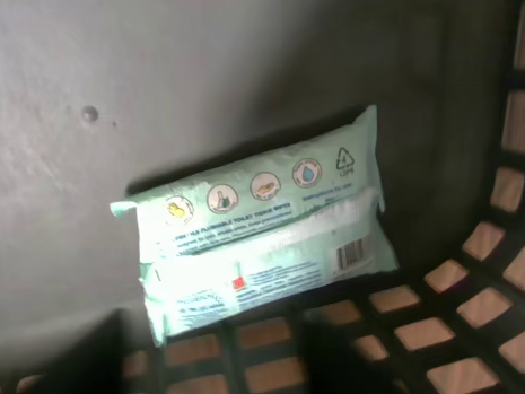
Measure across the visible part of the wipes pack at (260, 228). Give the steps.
Actual size: about 11.7 cm
Edge pixels: (140, 268), (382, 188)
Size in the image = sqrt((382 - 140)^2 + (268 - 188)^2) = 255 px
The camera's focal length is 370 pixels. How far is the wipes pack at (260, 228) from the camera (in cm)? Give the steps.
Distance from the camera = focal length * actual size / size in the image = 370 * 11.7 / 255 = 17.0 cm
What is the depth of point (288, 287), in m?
0.169
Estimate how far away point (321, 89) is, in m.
0.161
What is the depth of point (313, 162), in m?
0.156
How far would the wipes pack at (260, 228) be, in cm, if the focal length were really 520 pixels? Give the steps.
Distance from the camera = focal length * actual size / size in the image = 520 * 11.7 / 255 = 23.9 cm
